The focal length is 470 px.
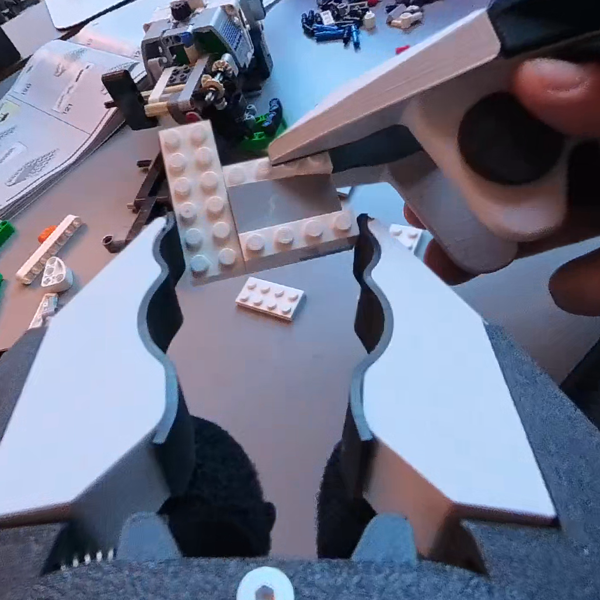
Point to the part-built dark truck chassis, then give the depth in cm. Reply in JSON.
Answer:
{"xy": [198, 76], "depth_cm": 28.1}

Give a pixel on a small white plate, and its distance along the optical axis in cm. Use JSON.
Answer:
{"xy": [271, 297], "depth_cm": 23.2}

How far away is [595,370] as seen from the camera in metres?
0.189

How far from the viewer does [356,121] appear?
12.3cm

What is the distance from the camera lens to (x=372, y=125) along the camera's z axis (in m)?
0.126

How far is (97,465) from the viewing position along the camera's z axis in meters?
0.067

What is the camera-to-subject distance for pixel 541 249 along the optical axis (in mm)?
168

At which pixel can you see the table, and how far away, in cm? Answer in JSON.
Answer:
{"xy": [258, 367], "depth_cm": 21.6}

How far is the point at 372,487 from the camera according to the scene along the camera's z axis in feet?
0.251

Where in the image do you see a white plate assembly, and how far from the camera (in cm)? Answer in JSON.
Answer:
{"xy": [240, 203], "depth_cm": 13.1}

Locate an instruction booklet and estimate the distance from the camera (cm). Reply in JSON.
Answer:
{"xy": [28, 131], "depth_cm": 38.8}

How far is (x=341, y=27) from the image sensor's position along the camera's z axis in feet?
1.176
